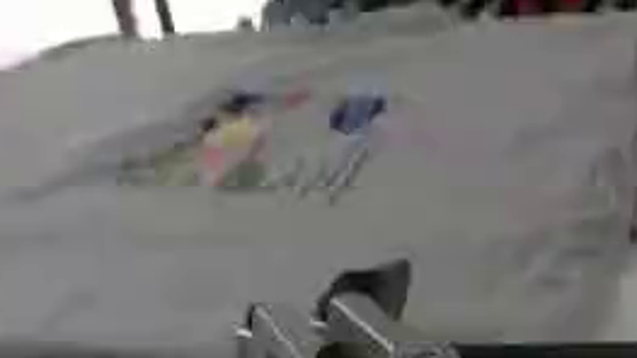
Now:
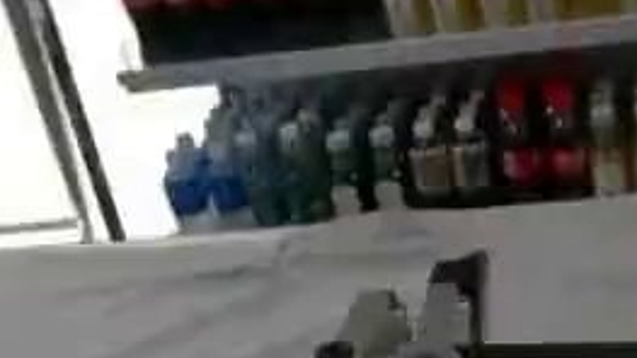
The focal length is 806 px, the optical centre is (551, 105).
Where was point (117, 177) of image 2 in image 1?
hidden
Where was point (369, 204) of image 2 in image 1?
hidden
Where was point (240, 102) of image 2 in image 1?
out of view
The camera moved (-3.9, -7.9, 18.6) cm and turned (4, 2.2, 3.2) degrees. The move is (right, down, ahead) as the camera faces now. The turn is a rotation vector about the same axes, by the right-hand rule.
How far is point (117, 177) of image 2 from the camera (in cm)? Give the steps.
Match in image 1: hidden, so can't triangulate
Depth by eye ≈ 213.9 cm
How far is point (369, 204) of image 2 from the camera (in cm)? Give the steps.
Match in image 1: hidden, so can't triangulate
Depth by eye ≈ 132.5 cm
